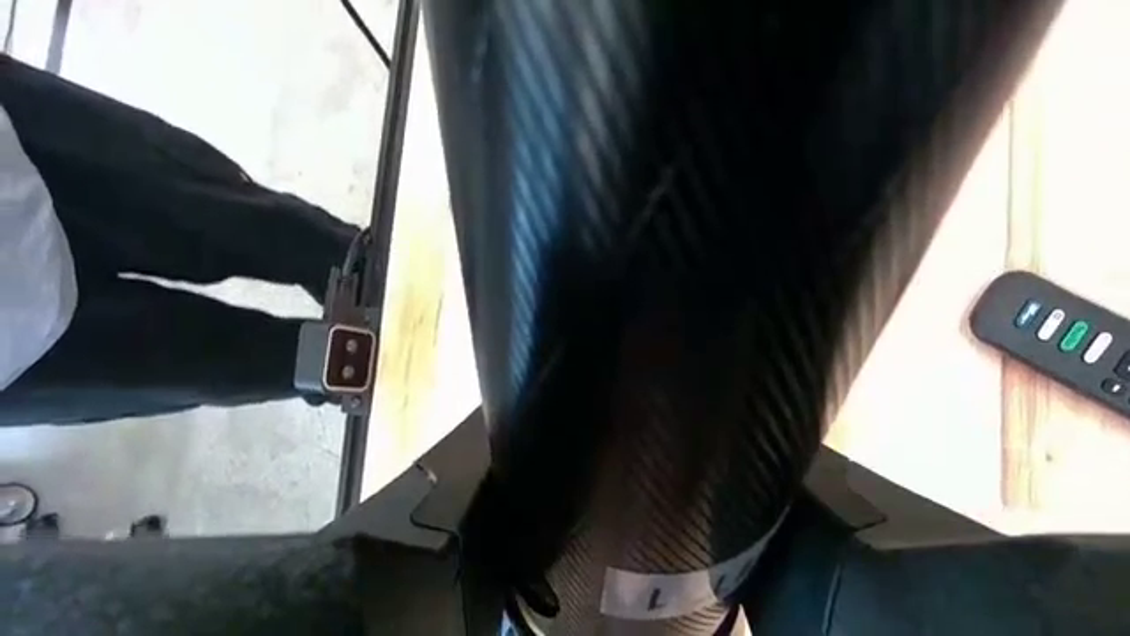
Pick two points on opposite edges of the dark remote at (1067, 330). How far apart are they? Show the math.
Physical span ~ 4.2 cm
Opposite edges: (1046, 373), (1083, 299)
Span in pixels = sqrt((1083 - 1046)**2 + (373 - 299)**2) = 83 px
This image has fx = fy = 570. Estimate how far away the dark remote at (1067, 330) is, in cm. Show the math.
Distance from the camera = focal length * physical span / span in pixels = 570 * 4.2 / 83 = 28.8 cm
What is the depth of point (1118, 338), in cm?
27.0
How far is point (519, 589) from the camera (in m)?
0.079
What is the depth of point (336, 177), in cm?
146.9
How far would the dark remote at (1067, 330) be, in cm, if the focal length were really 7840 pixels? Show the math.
Distance from the camera = focal length * physical span / span in pixels = 7840 * 4.2 / 83 = 396.7 cm
